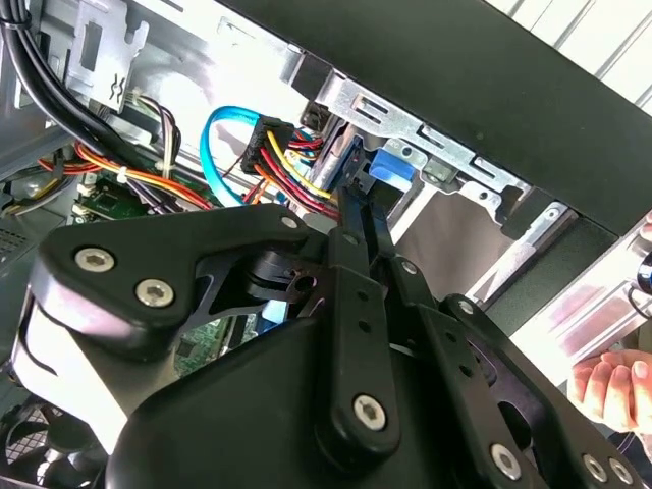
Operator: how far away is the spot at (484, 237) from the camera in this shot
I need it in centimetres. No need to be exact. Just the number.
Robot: 21
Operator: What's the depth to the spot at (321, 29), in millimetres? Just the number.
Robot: 115
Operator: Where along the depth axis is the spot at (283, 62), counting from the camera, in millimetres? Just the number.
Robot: 125
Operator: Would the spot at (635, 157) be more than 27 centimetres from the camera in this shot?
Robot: no
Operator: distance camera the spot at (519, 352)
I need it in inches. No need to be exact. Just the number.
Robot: 4
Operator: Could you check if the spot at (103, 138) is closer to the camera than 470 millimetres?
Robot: yes
